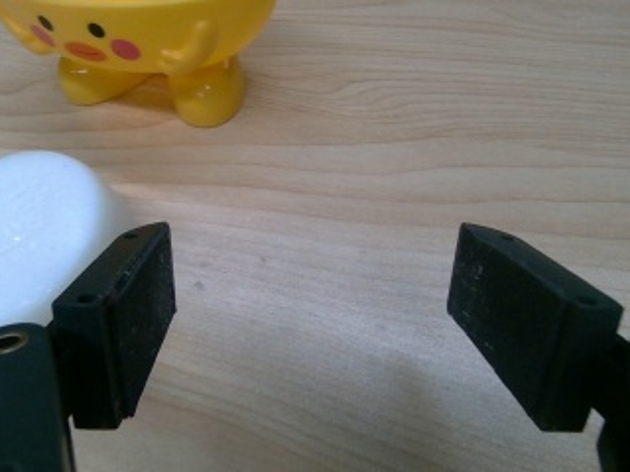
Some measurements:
1. Who's closer to the camera, the yellow bowl at x=144, y=46 or the point at x=337, y=140?
yellow bowl at x=144, y=46
2. Let me know the depth of the point at x=420, y=217. (Unit: cm) Digits only.
15.3
3. is the point at x=20, y=28 closer than 30 centimeters to the camera
Yes or no?
Yes
4. Give me the depth of the point at x=512, y=225. (Unit: cm) Digits only.
15.2
5. the camera and the point at x=522, y=441 less than 9 centimeters apart? Yes or no?
No
6. Checking: how far is the point at x=558, y=115 from my camera right now, in cm? Digits only.
18.0
